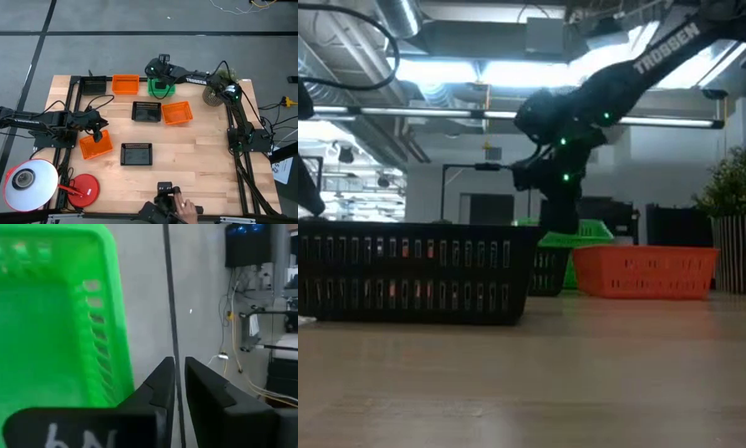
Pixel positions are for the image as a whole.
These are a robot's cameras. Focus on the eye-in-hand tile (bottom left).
the depth at the surface at 222,254 (meters)?
Approx. 2.09 meters
What is the distance between the camera and the surface at 297,253 (meters)?
Approx. 2.26 meters
Need depth of the surface at 192,298 from the camera. [meters]
Approx. 1.71 meters
Depth reading at the surface at 220,250 (meters)?
Approx. 2.05 meters
Tell me the distance from the viewpoint to the surface at 248,305. [meters]
Approx. 2.81 meters
distance camera the surface at 225,339
[meters]
Approx. 2.27 meters
Estimate depth: the surface at 217,292. [meters]
Approx. 2.04 meters
I'd like to know the distance between the surface at 248,305 and the surface at 192,298. [meters]
Approx. 1.52 meters
